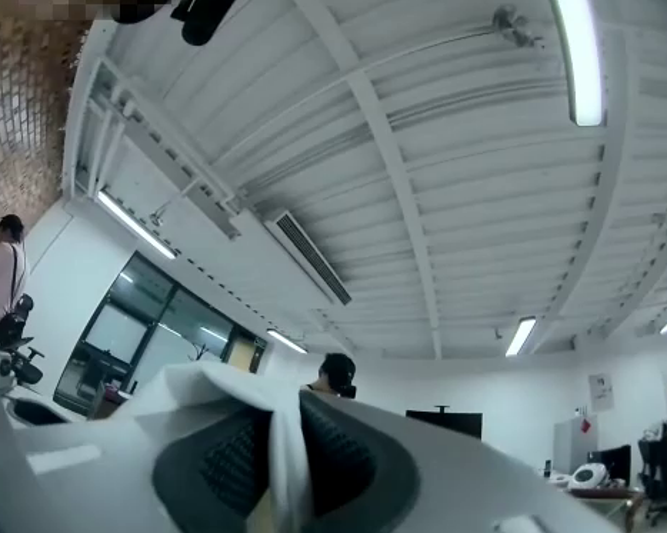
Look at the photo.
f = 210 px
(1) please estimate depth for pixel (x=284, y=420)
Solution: 83 mm
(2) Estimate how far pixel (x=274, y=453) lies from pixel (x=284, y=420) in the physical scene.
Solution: 16 mm
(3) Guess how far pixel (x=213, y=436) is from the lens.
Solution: 54 mm
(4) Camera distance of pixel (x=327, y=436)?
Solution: 75 mm
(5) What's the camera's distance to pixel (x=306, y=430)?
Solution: 90 mm
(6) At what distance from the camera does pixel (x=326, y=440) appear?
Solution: 76 mm
